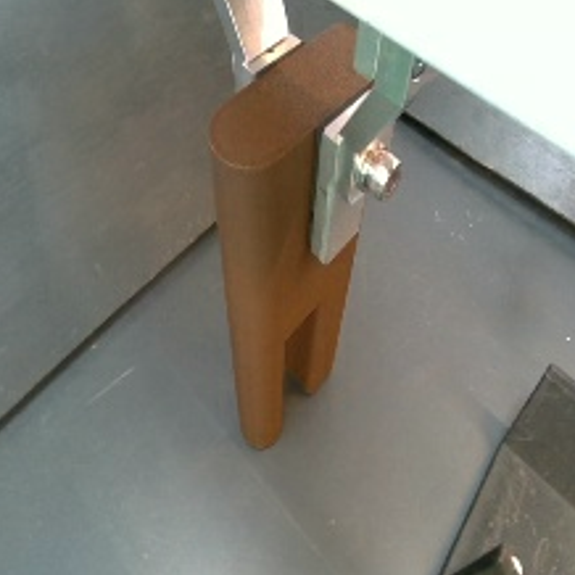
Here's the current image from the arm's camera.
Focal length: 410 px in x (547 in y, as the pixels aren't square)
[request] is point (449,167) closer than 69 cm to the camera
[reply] yep
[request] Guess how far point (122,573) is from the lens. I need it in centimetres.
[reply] 20.0 cm
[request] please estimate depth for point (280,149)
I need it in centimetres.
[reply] 12.1 cm
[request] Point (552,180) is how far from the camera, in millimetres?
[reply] 308 mm
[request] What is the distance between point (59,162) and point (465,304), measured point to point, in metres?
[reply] 0.264 m
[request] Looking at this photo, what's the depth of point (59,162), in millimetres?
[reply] 237 mm
